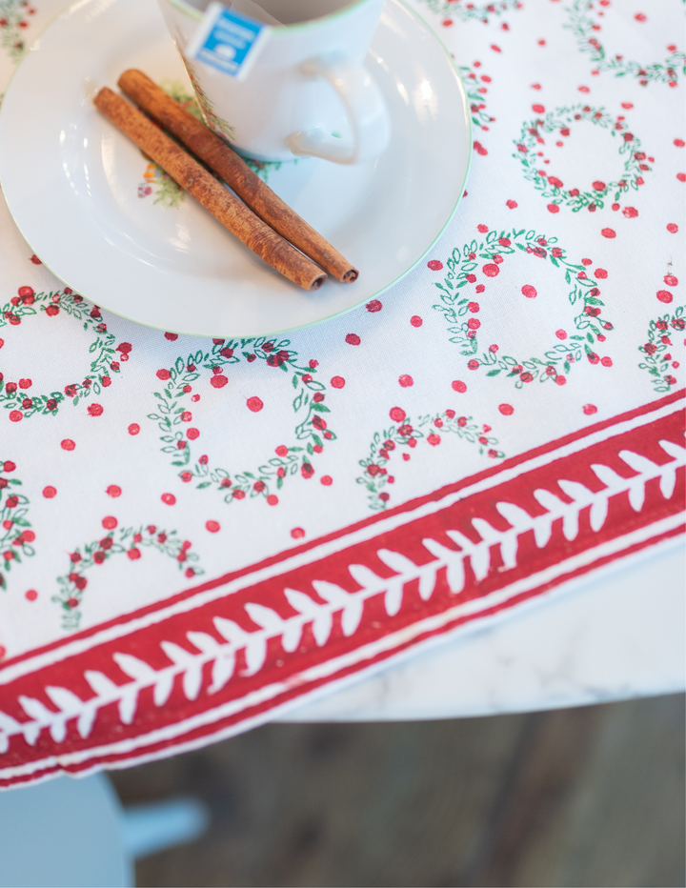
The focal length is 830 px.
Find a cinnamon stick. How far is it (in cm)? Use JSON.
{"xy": [233, 173], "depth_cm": 28.7}
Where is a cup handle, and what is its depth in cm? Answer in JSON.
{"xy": [356, 111], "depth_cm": 23.7}
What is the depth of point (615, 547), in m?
0.262
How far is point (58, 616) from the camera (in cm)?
25.7
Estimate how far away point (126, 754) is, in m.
0.250
